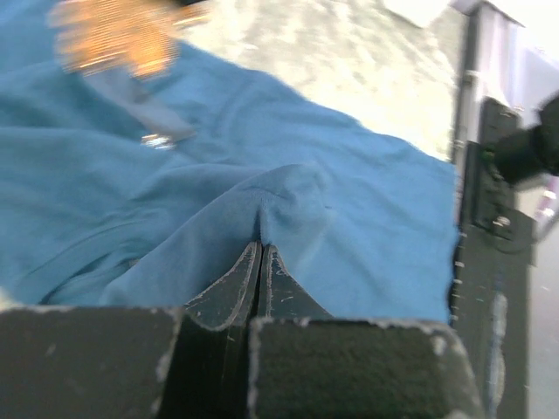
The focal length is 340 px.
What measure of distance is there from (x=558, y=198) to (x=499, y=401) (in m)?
0.31

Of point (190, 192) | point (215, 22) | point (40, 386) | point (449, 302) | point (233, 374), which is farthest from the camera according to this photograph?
point (449, 302)

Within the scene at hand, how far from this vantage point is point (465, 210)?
16.40 inches

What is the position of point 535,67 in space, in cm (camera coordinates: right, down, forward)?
(42.3, -23.7, 55.5)

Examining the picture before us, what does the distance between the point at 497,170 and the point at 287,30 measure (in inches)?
12.42

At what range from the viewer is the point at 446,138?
17.33 inches

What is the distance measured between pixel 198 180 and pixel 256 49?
0.627ft

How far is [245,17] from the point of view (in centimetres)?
36.9

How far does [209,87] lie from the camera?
329 mm

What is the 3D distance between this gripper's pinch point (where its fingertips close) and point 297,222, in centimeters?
2.0

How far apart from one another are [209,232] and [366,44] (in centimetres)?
38.6

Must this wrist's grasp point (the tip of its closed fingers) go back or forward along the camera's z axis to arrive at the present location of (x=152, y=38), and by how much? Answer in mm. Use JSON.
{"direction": "back", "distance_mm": 35}

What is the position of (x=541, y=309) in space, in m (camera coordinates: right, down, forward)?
(0.332, 0.123, 0.426)

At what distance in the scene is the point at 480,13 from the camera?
535 millimetres

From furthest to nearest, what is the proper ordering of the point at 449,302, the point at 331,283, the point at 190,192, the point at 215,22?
the point at 449,302
the point at 215,22
the point at 331,283
the point at 190,192

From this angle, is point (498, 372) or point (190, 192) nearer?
point (190, 192)

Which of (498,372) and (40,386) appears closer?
(40,386)

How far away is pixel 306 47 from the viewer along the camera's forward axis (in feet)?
1.28

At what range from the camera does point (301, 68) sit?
1.247 feet

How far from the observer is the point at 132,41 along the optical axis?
0.11 metres

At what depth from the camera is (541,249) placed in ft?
1.49

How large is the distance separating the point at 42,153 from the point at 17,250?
72 millimetres

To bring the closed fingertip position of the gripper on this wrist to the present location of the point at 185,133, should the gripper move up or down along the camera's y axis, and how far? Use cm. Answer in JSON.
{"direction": "up", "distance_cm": 8.2}

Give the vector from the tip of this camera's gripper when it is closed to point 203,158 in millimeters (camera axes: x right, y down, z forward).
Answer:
(-56, -61, 131)

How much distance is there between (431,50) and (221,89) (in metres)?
0.32

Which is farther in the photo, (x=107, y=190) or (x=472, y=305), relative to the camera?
(x=472, y=305)

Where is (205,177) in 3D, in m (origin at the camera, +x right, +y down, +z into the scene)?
(-0.053, -0.025, 0.251)
